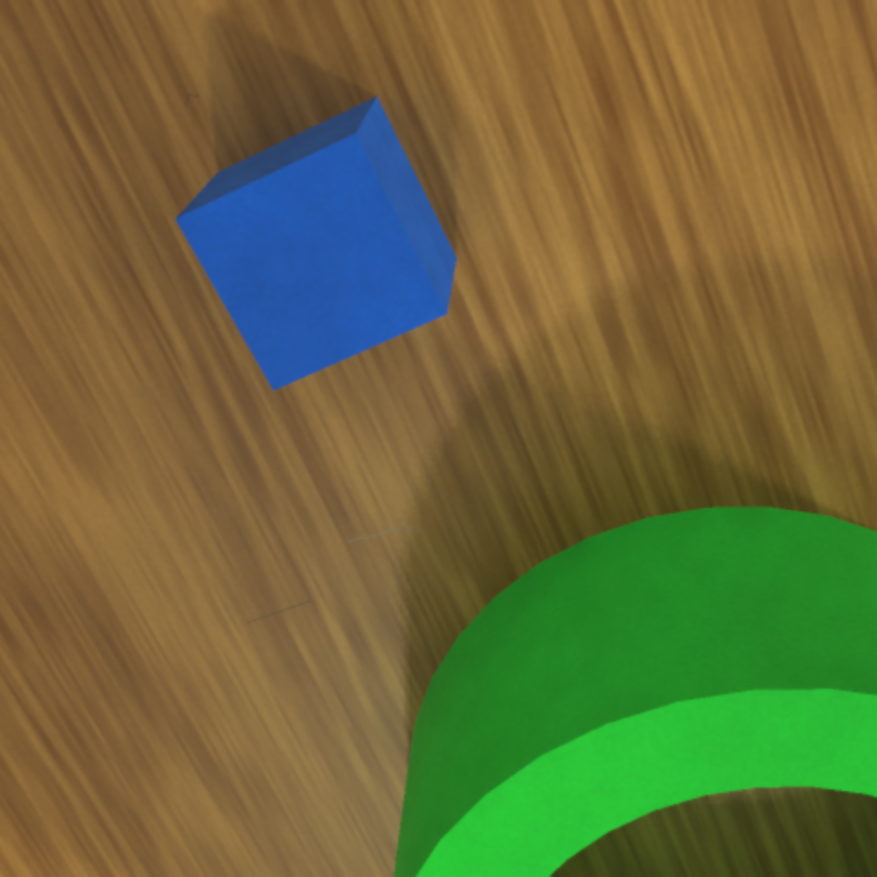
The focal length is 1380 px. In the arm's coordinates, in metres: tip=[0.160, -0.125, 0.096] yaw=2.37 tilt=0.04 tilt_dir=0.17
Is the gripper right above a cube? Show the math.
Cube: pixel (322, 245)
Where the gripper would land: (519, 417)
Gap right in the image ≈ -0.024 m
Gap up in the image ≈ 0.033 m
Image right, in the arm's axes = (cos(yaw), sin(yaw)) = (cos(2.37), sin(2.37)) = (-0.717, 0.697)
Image up, in the arm's axes = (-sin(yaw), cos(yaw)) = (-0.697, -0.717)
Move = gap right × image right + gap up × image up = -0.024 × (-0.717, 0.697) + 0.033 × (-0.697, -0.717) = (-0.006, -0.040) m
Goal = tip + move = (0.160, -0.125) + (-0.006, -0.040) = (0.154, -0.165) m
Length of the move = √((-0.006)² + (-0.040)²) = 0.040 m
Lined up (within 0.02 m)? 0.040 ≥ 0.02, so no
